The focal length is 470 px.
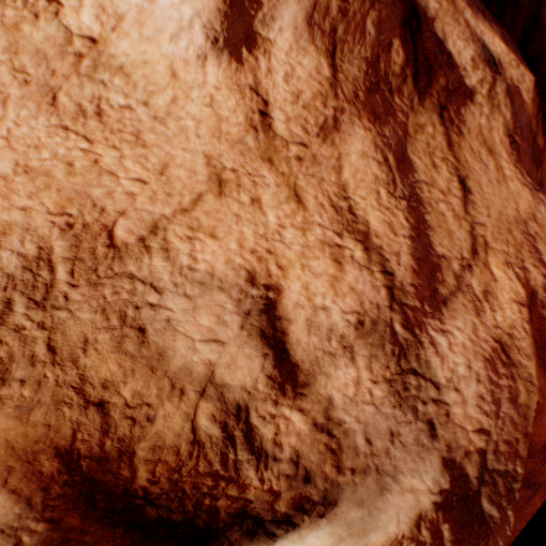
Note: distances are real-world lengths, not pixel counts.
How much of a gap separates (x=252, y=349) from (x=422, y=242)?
1.25 metres

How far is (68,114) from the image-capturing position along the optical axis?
224cm

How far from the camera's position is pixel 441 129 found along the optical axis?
3275 mm

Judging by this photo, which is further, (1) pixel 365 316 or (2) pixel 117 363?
(1) pixel 365 316

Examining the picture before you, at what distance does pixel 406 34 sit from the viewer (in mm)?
3320

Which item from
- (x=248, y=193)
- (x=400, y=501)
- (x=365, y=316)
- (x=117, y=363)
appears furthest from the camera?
(x=248, y=193)

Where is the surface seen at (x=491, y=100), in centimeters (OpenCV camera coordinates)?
(162, -125, 376)

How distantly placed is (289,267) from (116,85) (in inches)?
48.8

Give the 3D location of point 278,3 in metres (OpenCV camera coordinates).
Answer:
(0.03, -1.45, 2.80)

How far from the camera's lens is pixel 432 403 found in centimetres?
208

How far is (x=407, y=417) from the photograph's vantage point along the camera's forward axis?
2.00 m

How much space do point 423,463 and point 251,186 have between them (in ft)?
4.90

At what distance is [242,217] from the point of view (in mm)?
2195

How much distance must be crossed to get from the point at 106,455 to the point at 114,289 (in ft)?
2.04

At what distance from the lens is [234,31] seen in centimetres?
265

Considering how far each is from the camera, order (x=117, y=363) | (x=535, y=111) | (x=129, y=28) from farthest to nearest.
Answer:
(x=535, y=111)
(x=129, y=28)
(x=117, y=363)

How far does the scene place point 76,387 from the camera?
157 centimetres

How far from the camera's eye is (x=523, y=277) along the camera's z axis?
294 cm

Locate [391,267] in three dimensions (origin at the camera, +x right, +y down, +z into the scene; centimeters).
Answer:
(59, -1, 238)

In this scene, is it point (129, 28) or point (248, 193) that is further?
point (129, 28)

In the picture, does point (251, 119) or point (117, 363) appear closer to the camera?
point (117, 363)

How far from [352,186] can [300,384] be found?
1214 mm

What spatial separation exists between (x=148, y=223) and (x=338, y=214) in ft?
3.19
